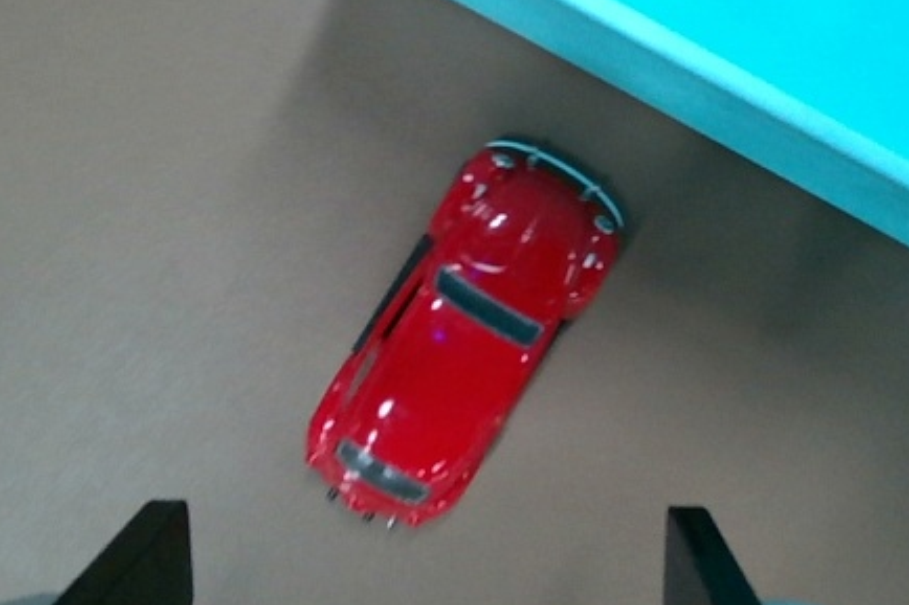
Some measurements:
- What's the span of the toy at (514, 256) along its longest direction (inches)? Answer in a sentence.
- End to end, the toy at (514, 256) spans about 4.4 inches.
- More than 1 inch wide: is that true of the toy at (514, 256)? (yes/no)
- Yes
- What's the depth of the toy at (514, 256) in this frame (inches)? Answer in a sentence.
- Seen from the camera, the toy at (514, 256) lies at a depth of 8.3 inches.
